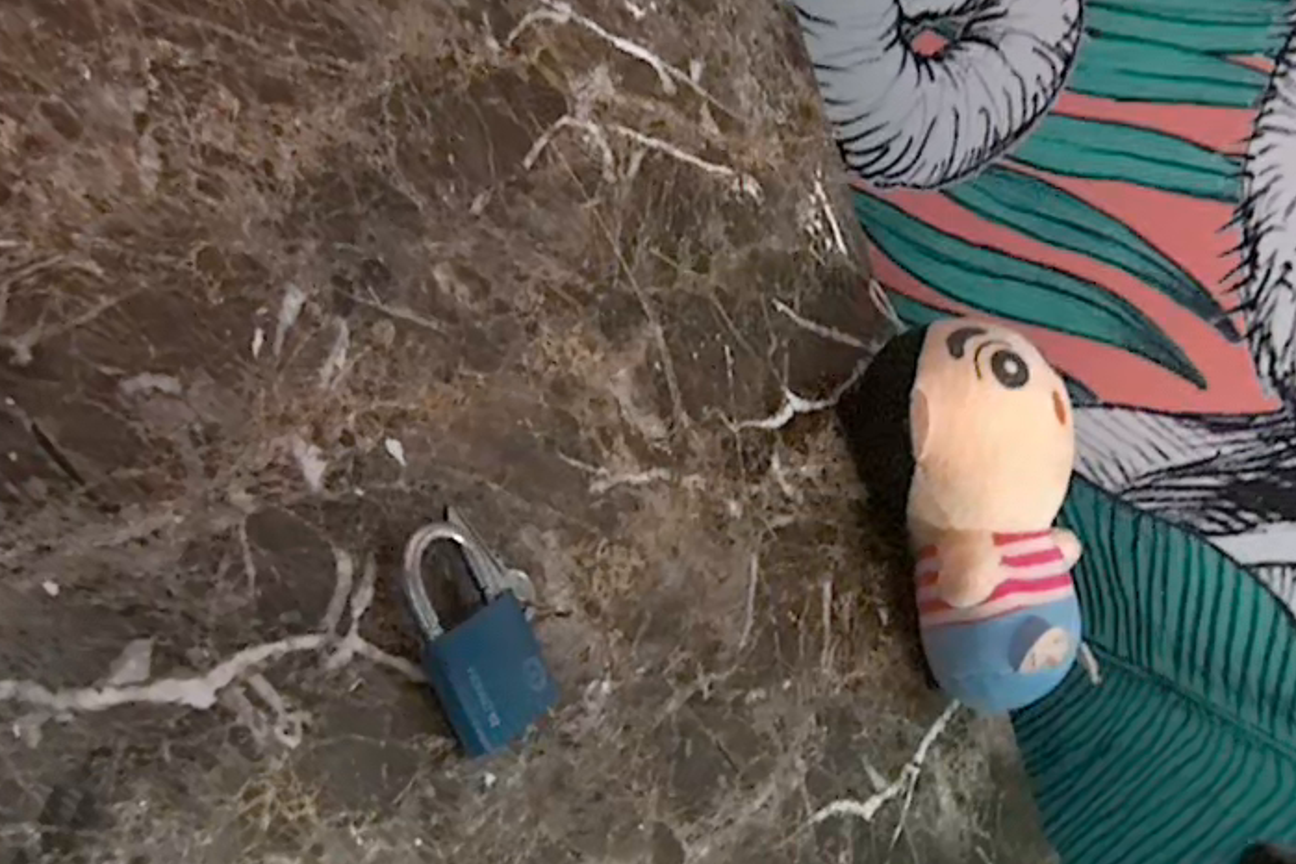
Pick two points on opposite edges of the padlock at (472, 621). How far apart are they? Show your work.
Actual size ≈ 6.7 cm
Edges: (444, 522), (509, 744)
Size in the image = √((509 − 444)² + (744 − 522)²) = 231 px
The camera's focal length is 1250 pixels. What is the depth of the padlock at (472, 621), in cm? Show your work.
Distance = focal length × actual size / size in the image = 1250 × 6.7 / 231 = 36.3 cm
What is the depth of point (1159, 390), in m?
0.688
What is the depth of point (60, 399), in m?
0.300
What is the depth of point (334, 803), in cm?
32.9
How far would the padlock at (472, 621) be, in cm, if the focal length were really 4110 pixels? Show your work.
Distance = focal length × actual size / size in the image = 4110 × 6.7 / 231 = 119.2 cm
